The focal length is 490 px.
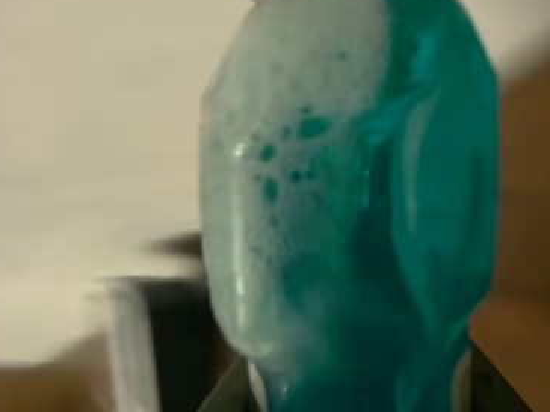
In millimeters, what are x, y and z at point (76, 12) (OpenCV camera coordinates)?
(-80, -79, 209)

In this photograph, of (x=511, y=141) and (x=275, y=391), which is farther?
(x=511, y=141)

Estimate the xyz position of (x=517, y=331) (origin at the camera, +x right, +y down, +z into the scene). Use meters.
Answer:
(0.100, 0.052, 0.192)

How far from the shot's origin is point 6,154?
30.9 cm

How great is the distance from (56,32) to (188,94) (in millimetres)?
62

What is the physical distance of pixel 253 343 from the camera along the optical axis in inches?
2.71

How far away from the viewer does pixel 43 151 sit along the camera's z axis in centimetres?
30.6

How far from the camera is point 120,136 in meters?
0.29

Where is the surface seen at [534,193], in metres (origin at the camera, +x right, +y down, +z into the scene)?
(0.112, -0.005, 0.198)

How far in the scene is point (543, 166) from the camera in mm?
197

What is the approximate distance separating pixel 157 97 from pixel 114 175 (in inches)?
3.54

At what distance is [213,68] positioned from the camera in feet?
0.78

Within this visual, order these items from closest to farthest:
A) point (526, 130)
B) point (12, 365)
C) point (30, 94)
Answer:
point (526, 130) → point (30, 94) → point (12, 365)

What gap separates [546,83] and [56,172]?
286 mm

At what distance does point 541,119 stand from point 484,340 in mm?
100

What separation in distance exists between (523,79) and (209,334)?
0.28 metres

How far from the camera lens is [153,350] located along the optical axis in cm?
35.4

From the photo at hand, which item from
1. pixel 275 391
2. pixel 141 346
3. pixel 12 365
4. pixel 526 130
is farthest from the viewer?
pixel 12 365

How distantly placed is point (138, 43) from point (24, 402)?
991mm

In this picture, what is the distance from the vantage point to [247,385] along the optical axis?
7.7 centimetres

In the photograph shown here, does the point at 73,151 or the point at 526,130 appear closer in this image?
the point at 526,130

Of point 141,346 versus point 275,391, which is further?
point 141,346

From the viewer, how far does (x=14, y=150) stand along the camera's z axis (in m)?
0.30
